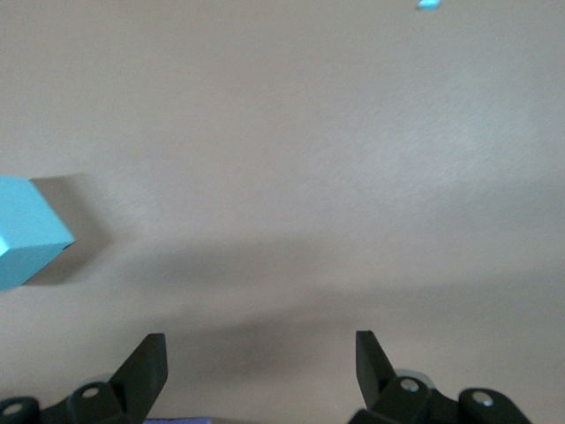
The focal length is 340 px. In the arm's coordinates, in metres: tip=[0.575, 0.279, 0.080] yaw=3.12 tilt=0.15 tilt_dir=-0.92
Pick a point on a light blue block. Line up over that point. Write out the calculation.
Light blue block: at (33, 236)
Spot straight below the gripper: (279, 295)
Offset right in the picture ≈ -0.159 m
Offset up in the picture ≈ 0.048 m
Picture right, in the arm's axes = (cos(yaw), sin(yaw)) = (cos(3.12), sin(3.12)) = (-1.000, 0.022)
Picture up, in the arm's axes = (-sin(yaw), cos(yaw)) = (-0.022, -1.000)
Move = offset right × picture right + offset up × picture up = -0.159 × (-1.000, 0.022) + 0.048 × (-0.022, -1.000) = (0.158, -0.051) m
Goal = tip + move = (0.575, 0.279) + (0.158, -0.051) = (0.733, 0.228) m
Length of the move = √(0.158² + (-0.051)²) = 0.166 m
Lined up to begin with (within 0.02 m)? 0.166 ≥ 0.02, so no
